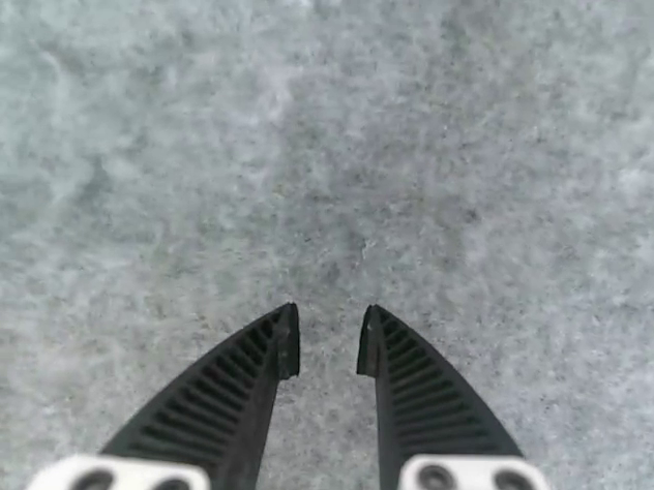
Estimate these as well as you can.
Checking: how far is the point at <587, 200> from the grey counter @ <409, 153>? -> The distance is about 2.3 inches.
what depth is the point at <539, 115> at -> 5.6 inches from the camera.
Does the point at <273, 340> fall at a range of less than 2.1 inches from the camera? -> no
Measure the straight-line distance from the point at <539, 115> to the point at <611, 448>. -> Approximately 4.5 inches.
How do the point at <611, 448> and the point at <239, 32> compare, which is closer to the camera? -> The point at <239, 32> is nearer the lens.
